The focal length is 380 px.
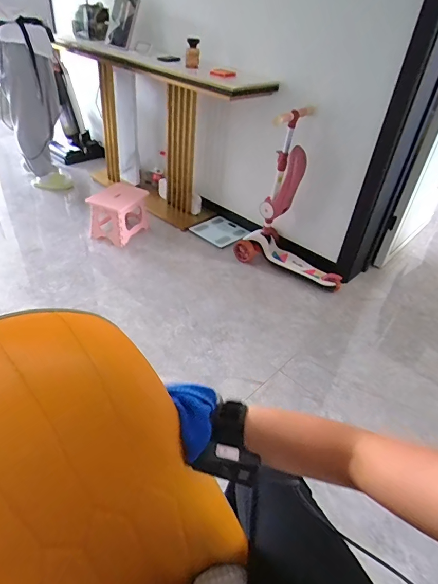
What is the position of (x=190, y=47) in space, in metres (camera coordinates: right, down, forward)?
(-0.132, -1.154, 1.802)

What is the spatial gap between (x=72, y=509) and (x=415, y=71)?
172.9 cm

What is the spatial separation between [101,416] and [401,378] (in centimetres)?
135.1

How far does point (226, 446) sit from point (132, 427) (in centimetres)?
11.7

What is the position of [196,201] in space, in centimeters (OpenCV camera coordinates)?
(-13.5, -53.3, 225.3)

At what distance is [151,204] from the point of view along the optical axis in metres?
2.488

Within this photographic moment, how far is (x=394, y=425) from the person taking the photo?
4.267ft

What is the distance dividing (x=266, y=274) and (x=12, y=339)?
1.604 m

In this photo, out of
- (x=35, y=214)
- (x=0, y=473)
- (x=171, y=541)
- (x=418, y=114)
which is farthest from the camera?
(x=35, y=214)

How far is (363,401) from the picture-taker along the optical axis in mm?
1366

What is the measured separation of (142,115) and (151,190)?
473 mm

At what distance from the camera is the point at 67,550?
1.184 ft

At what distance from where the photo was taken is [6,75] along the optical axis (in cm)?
198.9

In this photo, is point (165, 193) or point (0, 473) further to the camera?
point (165, 193)

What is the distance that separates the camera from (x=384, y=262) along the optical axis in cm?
210.1

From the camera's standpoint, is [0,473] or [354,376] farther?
[354,376]

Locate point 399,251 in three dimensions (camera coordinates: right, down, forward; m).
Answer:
(0.972, -0.217, 2.052)

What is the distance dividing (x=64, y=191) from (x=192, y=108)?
103.9cm

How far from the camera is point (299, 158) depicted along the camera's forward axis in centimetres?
164.8

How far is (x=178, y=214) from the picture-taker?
2.406 metres

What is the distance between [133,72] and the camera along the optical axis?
86.00 inches

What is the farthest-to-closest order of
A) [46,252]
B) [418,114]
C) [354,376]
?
1. [46,252]
2. [418,114]
3. [354,376]

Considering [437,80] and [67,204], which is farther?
[67,204]
